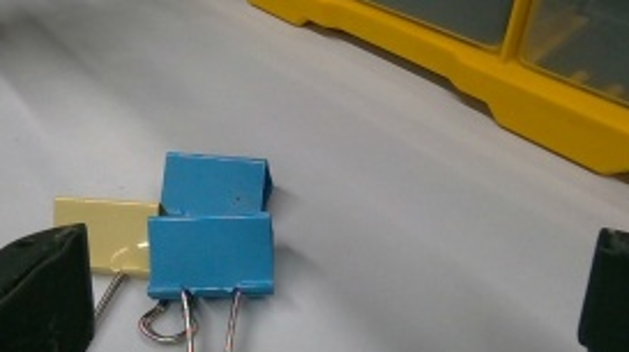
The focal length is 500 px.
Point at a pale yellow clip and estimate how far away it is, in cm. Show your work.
Pixel: (114, 219)
Edge pixels: (101, 271), (107, 200)
Apparent span = √((107 - 101)² + (271 - 200)²) = 71 px
Physical span ≈ 2.6 cm
Depth = focal length · physical span / apparent span = 500 · 2.6 / 71 = 18.3 cm
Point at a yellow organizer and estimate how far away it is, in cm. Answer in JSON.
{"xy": [595, 26], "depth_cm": 18.8}
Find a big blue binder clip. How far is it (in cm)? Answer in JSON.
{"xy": [213, 263], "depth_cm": 16.7}
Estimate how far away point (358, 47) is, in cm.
28.6
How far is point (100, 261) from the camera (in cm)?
18.1
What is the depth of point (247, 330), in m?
0.167
